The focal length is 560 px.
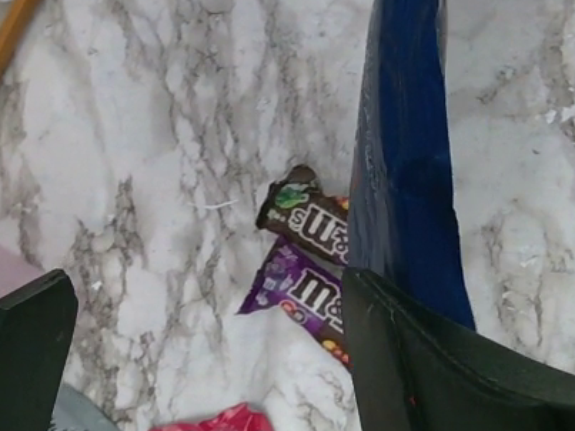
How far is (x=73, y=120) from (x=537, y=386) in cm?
42.3

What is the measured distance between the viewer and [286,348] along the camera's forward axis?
41.2 cm

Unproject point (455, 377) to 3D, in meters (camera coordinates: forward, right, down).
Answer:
(0.080, 0.023, 0.022)

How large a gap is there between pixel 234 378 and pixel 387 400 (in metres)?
0.326

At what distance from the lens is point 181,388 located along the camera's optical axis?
1.402 ft

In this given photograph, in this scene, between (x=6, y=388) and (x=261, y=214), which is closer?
(x=6, y=388)

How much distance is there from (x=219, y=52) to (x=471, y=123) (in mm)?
185

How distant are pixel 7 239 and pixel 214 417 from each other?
224mm

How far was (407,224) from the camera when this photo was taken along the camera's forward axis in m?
0.121

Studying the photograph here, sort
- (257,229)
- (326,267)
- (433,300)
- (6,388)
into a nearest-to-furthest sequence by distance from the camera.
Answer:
(6,388)
(433,300)
(326,267)
(257,229)

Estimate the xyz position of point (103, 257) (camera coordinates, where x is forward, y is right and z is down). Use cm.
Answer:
(43.3, -14.7, 3.3)

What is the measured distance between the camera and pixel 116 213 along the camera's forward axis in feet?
1.411

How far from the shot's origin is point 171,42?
416mm

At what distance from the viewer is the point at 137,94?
42.3 cm

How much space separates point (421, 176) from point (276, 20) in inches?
12.39

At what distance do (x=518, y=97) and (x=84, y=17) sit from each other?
324 mm

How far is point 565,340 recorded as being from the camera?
0.382 meters

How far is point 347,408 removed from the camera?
407mm

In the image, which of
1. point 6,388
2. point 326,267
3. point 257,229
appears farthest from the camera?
point 257,229

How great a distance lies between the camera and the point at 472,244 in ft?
1.274

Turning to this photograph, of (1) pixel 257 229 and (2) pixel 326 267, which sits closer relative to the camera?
(2) pixel 326 267

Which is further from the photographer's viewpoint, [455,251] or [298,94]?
[298,94]

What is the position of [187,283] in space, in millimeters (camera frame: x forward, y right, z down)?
(423, -77, 52)
